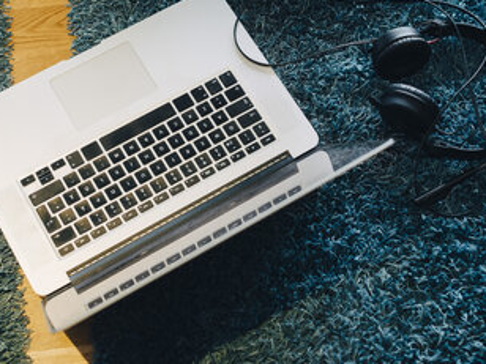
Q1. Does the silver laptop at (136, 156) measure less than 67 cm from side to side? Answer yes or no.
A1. Yes.

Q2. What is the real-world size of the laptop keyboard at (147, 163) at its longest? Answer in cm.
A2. 23.6 cm.

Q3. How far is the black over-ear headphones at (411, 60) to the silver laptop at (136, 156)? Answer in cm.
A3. 30.9 cm.

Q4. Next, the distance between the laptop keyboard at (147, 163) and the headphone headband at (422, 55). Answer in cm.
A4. 31.3 cm.

